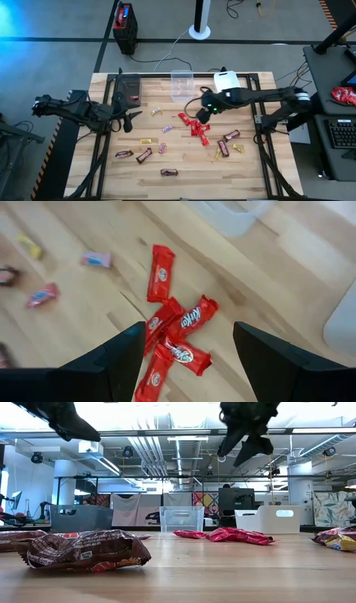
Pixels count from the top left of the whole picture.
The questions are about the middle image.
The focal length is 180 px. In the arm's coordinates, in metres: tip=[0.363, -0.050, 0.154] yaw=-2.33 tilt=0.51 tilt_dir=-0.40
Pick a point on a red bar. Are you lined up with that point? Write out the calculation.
Red bar: at (190, 318)
Spot straight below the gripper: (206, 326)
Error right in the picture ~ -0.022 m
Error up in the picture ~ 0.013 m
Picture right, in the arm's axes = (cos(yaw), sin(yaw)) = (cos(-2.33), sin(-2.33)) = (-0.688, -0.725)
Picture up, in the arm's axes = (-sin(yaw), cos(yaw)) = (0.725, -0.688)
Move = error right * picture right + error up * picture up = -0.022 * (-0.688, -0.725) + 0.013 * (0.725, -0.688) = (0.025, 0.007) m
New position = tip + move = (0.363, -0.050) + (0.025, 0.007) = (0.388, -0.043) m
Length of the move = sqrt(0.025**2 + 0.007**2) = 0.026 m
Lined up (within 0.02 m)? 0.026 >= 0.02, so no
